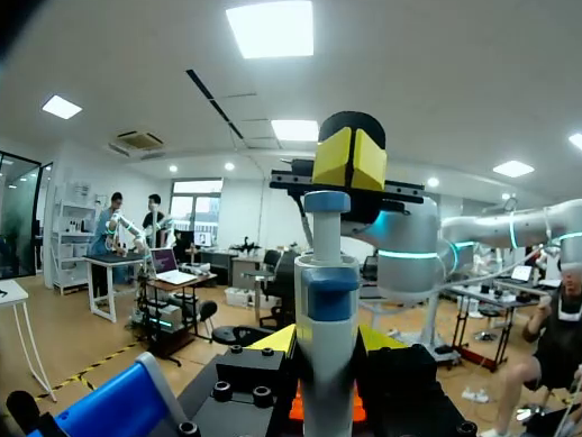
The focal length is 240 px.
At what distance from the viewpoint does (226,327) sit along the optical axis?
6.078 feet

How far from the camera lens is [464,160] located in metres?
3.07

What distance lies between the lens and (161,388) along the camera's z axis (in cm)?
19.0

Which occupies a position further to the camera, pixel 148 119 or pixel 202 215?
pixel 202 215

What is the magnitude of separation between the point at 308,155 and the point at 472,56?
294.5 cm

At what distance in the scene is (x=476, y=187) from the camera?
405.1 centimetres

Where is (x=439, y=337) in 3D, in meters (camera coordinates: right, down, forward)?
(1.624, 1.322, 2.031)

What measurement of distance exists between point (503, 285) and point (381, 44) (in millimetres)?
3438

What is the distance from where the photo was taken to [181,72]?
1.80 m

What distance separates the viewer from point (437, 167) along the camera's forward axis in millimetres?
3583

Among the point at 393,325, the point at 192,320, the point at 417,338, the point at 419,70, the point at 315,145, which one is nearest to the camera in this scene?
the point at 419,70

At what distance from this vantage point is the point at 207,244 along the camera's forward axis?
5.58m

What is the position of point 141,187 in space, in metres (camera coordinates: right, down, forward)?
(-3.625, -0.809, 4.884)

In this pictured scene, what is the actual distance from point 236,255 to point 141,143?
2773mm

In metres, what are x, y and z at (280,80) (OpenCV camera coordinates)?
(-0.146, -1.344, 2.047)

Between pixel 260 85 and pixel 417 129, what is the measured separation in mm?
1994

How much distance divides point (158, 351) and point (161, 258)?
0.87m

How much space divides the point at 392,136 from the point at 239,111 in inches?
80.95

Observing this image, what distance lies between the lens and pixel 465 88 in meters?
1.53

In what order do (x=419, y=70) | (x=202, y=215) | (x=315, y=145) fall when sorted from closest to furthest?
(x=419, y=70) → (x=315, y=145) → (x=202, y=215)

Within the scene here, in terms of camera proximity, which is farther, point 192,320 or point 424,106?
point 192,320

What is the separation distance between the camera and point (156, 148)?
377.3 centimetres

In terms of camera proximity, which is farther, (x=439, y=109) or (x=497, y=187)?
(x=497, y=187)
